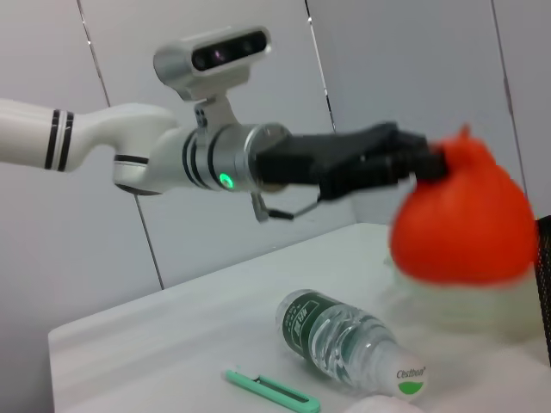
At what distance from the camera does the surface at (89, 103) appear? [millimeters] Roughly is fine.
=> 851
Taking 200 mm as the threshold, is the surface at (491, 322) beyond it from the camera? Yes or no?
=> Yes
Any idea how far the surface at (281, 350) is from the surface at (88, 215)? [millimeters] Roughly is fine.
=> 474
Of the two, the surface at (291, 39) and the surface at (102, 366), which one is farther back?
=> surface at (291, 39)
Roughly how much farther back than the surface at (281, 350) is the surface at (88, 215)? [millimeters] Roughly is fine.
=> 328
